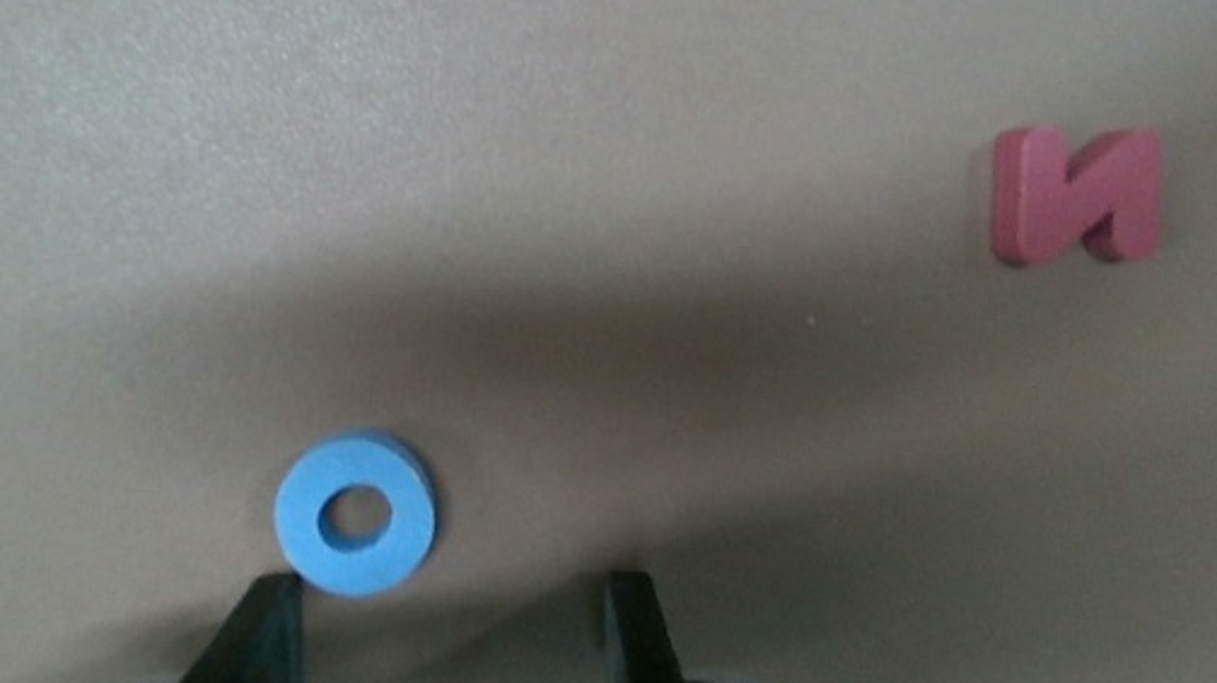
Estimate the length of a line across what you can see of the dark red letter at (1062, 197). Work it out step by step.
True size ≈ 2.7 cm
Opposite edges: (991, 197), (1160, 197)
Size in the image = 1160 − 991 = 169 px
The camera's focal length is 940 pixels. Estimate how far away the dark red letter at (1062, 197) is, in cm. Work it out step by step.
Depth = focal length × true size ÷ size in the image = 940 × 2.7 ÷ 169 = 15.0 cm
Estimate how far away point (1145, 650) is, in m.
0.170
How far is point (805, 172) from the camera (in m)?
0.159
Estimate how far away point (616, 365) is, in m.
0.158
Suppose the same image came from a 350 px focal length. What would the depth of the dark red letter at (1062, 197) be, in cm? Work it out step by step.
Depth = focal length × true size ÷ size in the image = 350 × 2.7 ÷ 169 = 5.6 cm
